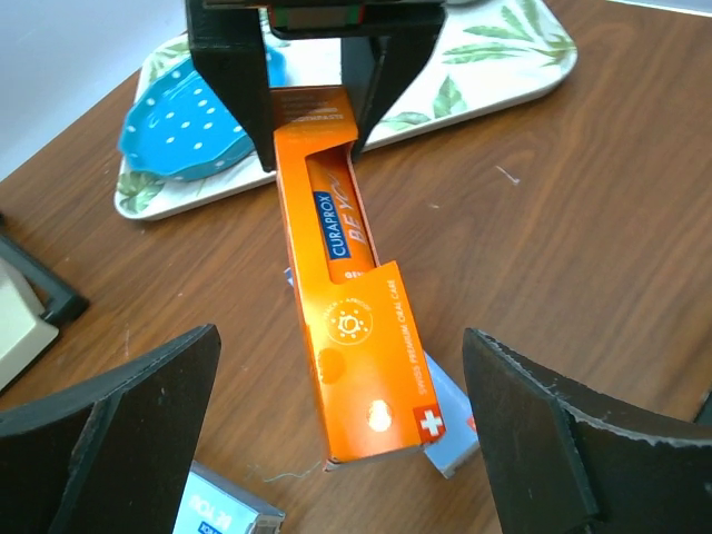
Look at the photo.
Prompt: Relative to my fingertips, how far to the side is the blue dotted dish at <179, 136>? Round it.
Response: Left by 7 inches.

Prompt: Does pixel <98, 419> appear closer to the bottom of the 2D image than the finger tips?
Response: Yes.

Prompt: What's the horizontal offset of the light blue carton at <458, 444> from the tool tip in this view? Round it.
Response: Right by 2 inches.

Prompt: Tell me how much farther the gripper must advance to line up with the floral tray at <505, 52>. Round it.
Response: About 13 inches.

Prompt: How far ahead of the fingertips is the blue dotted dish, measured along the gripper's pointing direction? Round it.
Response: About 13 inches.

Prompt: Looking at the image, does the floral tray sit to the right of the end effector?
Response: Yes.

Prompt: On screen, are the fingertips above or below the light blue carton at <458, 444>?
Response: Above.

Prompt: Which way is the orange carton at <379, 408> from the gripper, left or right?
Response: Right.

